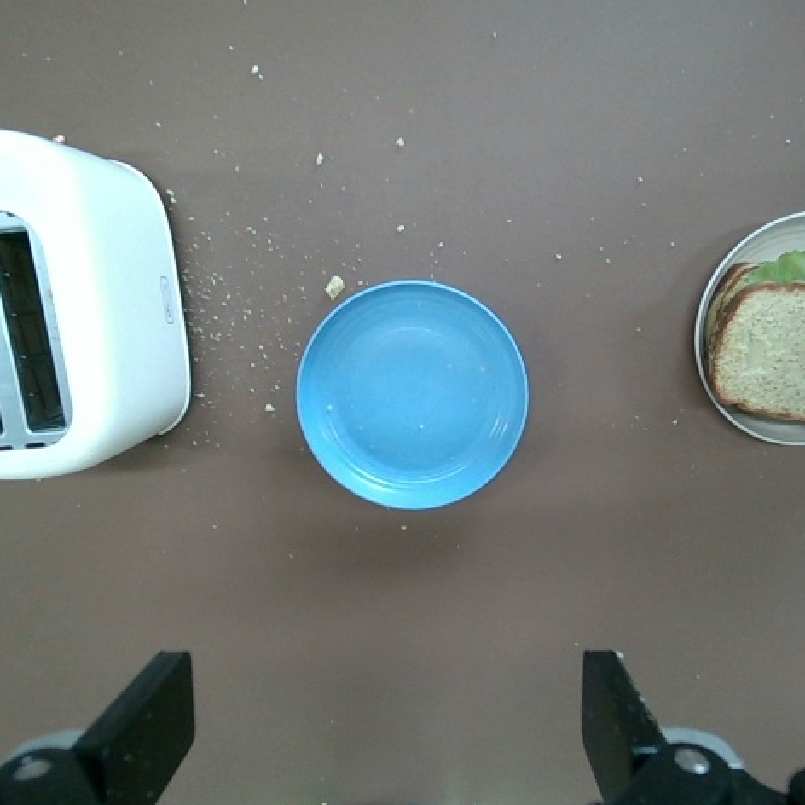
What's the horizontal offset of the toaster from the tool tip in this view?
That's 25.8 centimeters left.
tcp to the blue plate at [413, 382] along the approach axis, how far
That'd be 42.3 centimeters.
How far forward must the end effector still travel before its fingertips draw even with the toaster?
Approximately 28.4 centimeters.
